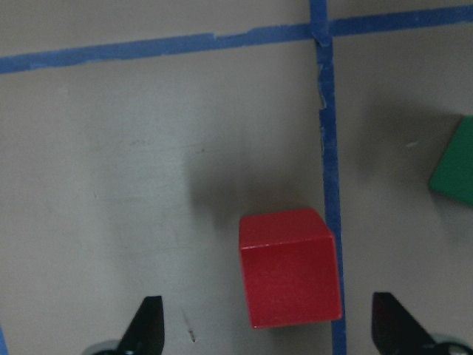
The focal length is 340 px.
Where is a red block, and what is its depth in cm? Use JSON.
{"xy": [288, 255], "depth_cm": 16.0}
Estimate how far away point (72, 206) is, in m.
0.206
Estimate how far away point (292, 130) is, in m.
0.196
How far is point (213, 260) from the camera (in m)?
0.214
